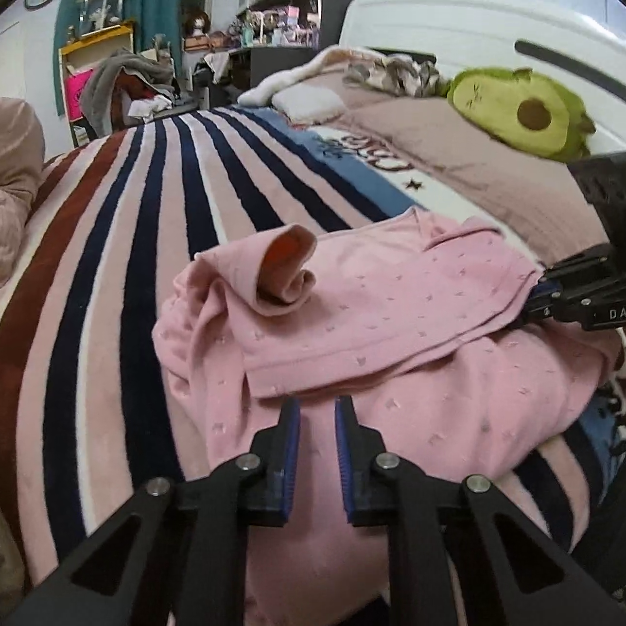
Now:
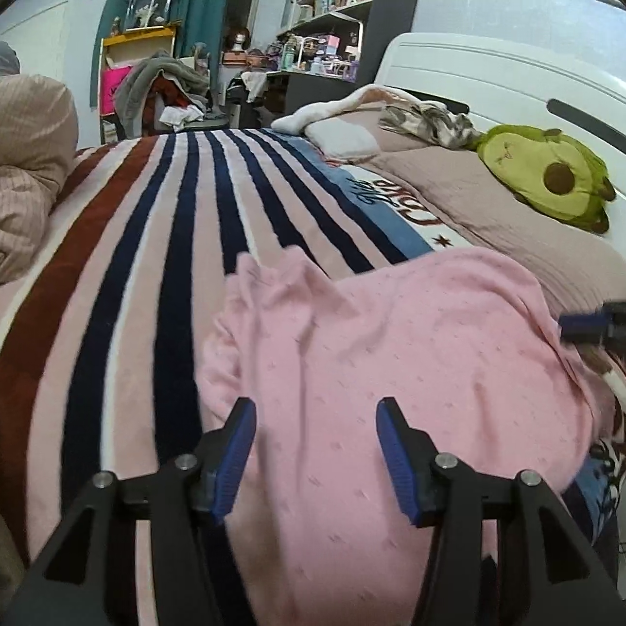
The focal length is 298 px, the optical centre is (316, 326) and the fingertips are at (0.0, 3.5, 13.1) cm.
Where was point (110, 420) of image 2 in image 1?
[83, 391]
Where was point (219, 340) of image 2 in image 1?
[178, 298]
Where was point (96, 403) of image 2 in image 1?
[72, 379]
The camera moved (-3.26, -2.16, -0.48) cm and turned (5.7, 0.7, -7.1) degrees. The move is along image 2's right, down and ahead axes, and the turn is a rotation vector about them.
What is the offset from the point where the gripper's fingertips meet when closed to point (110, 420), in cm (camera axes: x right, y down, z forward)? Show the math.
Match in image 1: (83, 391)
Lens distortion: too large to triangulate
Depth ≈ 15.4 cm
Right of the camera ≈ -13.5 cm
Down from the camera ≈ 6.1 cm
From the fingertips = (right, down, depth) - fingertips = (-13.5, 6.1, 15.4) - (0.0, 3.5, 13.1) = (-13.5, 2.6, 2.3) cm
Between the fingers? no
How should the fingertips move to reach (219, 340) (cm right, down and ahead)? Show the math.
Match in image 1: (178, 298)
Lens distortion: too large to triangulate
Depth ≈ 19.3 cm
Right of the camera ≈ -6.5 cm
Down from the camera ≈ 0.9 cm
From the fingertips = (right, down, depth) - fingertips = (-6.5, 0.9, 19.3) - (0.0, 3.5, 13.1) = (-6.5, -2.6, 6.2) cm
Between the fingers? no
